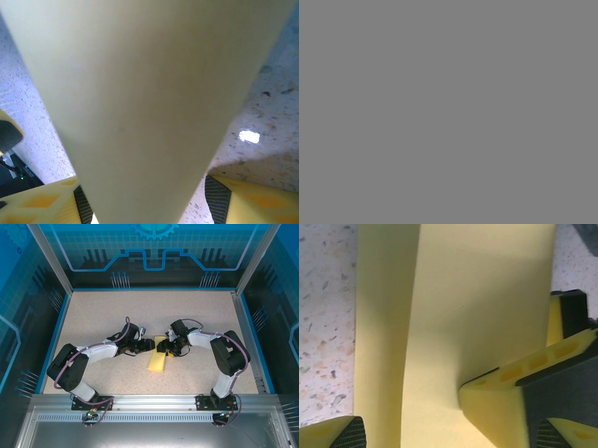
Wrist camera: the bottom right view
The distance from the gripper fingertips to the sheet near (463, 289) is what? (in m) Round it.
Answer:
I'd put it at 0.06 m.
